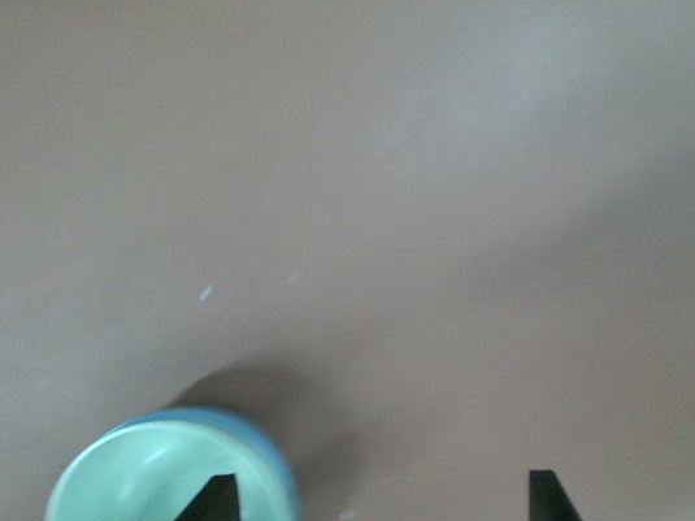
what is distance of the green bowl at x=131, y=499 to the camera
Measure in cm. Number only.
30.1
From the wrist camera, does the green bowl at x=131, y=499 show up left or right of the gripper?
left
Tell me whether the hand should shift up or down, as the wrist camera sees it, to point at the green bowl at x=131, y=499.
down
